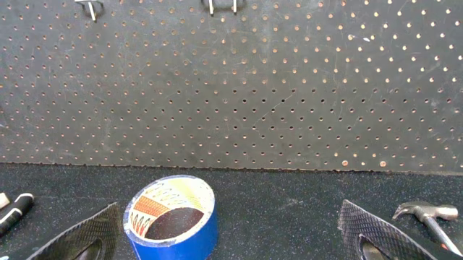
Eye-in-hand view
Lining my fingers up with the tape roll at pixel (171, 213) takes a sideways move of 7.7 cm to the left.
Lining my fingers up with the pegboard at pixel (293, 84) takes a sideways move of 7.7 cm to the right.
Lining my fingers up with the hammer at pixel (427, 211) takes a sideways move of 21.7 cm to the right.
In the gripper frame, the vertical correction needed to align with the hammer at pixel (427, 211) is 12.9 cm down.
